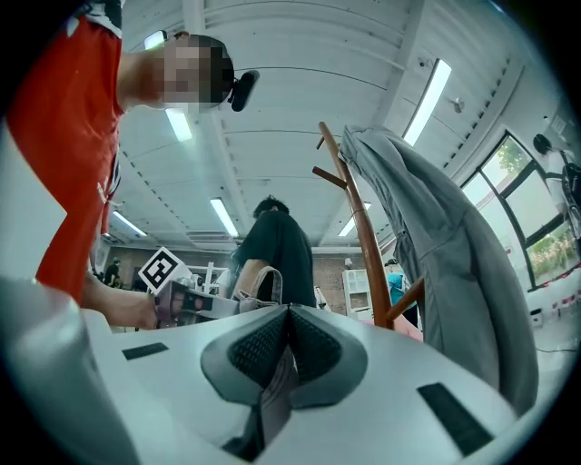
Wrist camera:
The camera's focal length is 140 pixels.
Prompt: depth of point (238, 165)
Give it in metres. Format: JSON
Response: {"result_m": 1.88}

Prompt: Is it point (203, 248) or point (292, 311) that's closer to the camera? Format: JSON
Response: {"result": "point (292, 311)"}

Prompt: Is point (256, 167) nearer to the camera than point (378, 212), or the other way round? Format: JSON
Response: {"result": "point (256, 167)"}

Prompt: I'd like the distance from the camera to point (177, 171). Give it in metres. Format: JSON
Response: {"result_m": 1.78}

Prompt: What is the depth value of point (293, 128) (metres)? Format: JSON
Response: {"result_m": 1.46}

